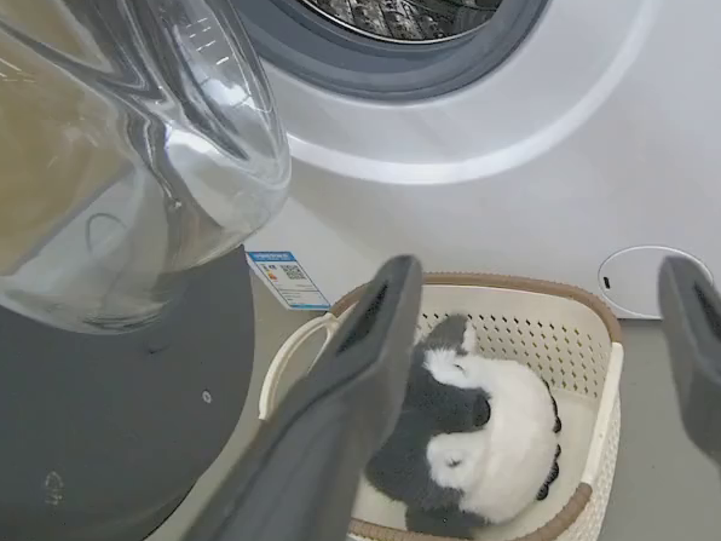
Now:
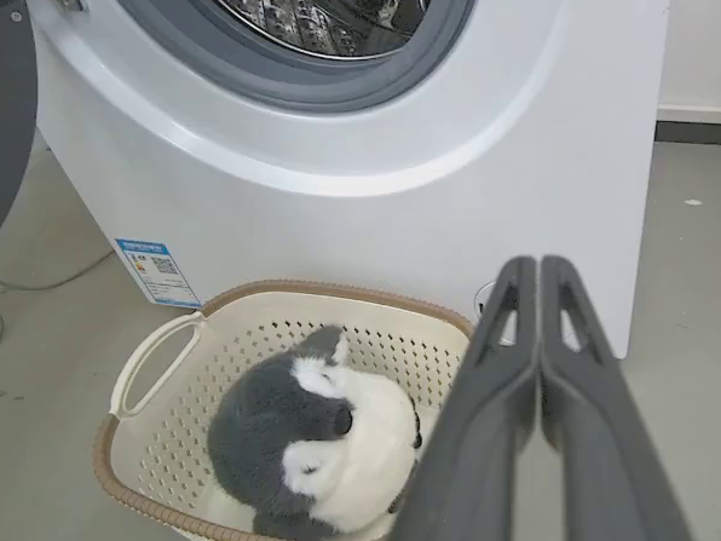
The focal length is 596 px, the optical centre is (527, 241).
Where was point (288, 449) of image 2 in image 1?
[431, 443]
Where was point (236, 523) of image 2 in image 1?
[389, 520]
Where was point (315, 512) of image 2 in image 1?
[464, 504]
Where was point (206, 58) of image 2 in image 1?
[303, 62]
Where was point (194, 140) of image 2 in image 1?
[303, 147]
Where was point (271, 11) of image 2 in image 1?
[358, 9]
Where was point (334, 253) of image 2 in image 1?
[450, 242]
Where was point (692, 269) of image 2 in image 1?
out of view
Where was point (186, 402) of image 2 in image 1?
hidden
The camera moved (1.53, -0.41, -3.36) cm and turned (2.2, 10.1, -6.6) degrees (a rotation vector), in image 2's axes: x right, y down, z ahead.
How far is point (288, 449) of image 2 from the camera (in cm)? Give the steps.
Match in image 1: (431, 443)
Lens distortion: small
With the camera's turn undone = (431, 443) rotated by (-2.2, -10.1, 6.6) degrees = (291, 460)
Parallax in y = 460 - 449 = 11 px
Pixels from centre = 460 - 241 = 219 px
Depth = (focal length * move down - pixels from centre * move ahead) / parallax = (596 * (-0.41) - 219 * (-3.36)) / 11 = (-244.36 - (-735.84)) / 11 = 491.48 / 11 = 44.7 cm
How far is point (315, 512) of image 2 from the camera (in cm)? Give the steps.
Match in image 1: (464, 504)
Lens distortion: small
With the camera's turn undone = (464, 504) rotated by (-2.2, -10.1, 6.6) degrees = (319, 527)
Parallax in y = 527 - 512 = 15 px
Pixels from centre = 527 - 241 = 286 px
Depth = (focal length * move down - pixels from centre * move ahead) / parallax = (596 * (-0.41) - 286 * (-3.36)) / 15 = (-244.36 - (-960.96)) / 15 = 716.6 / 15 = 47.8 cm
